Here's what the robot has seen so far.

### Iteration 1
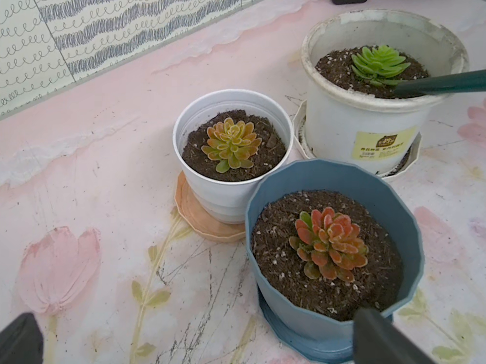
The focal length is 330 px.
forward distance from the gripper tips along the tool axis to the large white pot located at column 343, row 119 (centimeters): 27.4

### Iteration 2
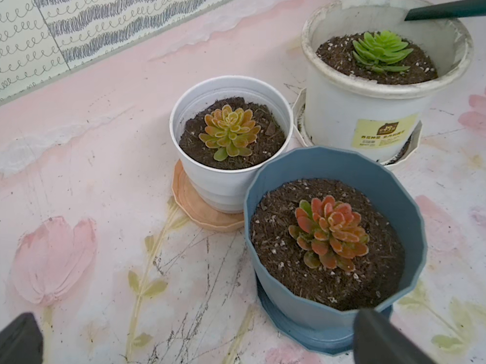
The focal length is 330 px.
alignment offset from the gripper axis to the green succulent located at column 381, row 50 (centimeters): right by 20.6 / up by 0.9
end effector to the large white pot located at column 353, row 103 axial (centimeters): 26.3

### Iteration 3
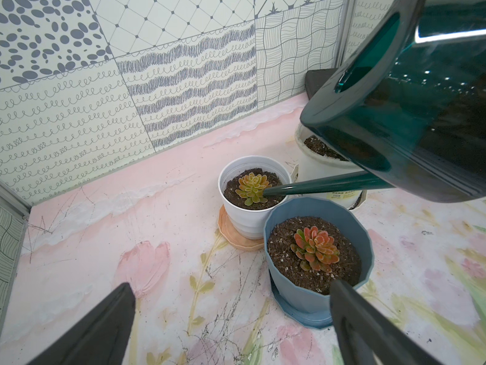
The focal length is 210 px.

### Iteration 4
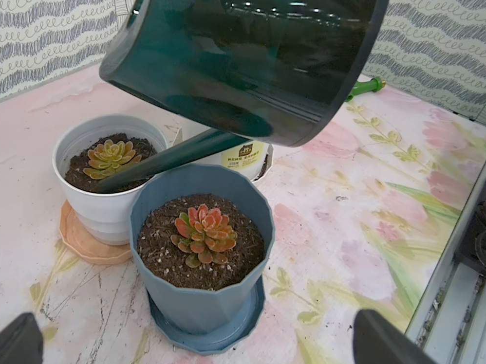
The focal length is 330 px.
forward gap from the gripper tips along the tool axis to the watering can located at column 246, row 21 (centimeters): 14.1
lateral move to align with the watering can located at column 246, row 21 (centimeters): right by 2.9
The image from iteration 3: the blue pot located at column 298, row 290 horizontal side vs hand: right
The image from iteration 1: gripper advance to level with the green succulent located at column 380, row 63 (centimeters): 31.5
